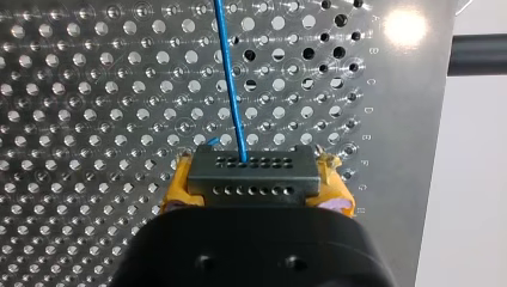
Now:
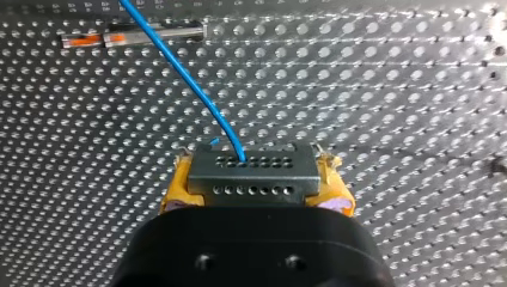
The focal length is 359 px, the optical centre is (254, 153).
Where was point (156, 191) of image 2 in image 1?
out of view
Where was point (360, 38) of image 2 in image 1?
[61, 44]
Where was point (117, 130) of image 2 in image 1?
out of view
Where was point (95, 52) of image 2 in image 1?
out of view
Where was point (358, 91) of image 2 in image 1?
[77, 108]
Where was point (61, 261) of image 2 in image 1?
out of view
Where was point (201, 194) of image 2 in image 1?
moved
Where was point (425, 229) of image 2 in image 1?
hidden
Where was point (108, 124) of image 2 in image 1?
out of view
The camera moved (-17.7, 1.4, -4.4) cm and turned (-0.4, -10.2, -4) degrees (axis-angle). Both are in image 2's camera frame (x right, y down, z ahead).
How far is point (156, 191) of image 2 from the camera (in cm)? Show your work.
In image 1: out of view, so can't triangulate
Depth by eye: about 43.2 cm
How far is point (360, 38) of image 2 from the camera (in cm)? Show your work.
In image 1: (61, 44)
Lens distortion: small
With the camera's turn undone = (61, 44) rotated by (0.4, 10.2, 4) degrees = (144, 39)
Shift in x = 144 - 360 = -216 px
Pixels from centre = 144 - 254 = -110 px
Depth = (focal length * move right - pixels from centre * move ahead) / shift = (359 * (-17.7) - (-110) * (-4.4)) / (-216) = (-6354.3 - 484) / (-216) = -6838.3 / (-216) = 31.7 cm
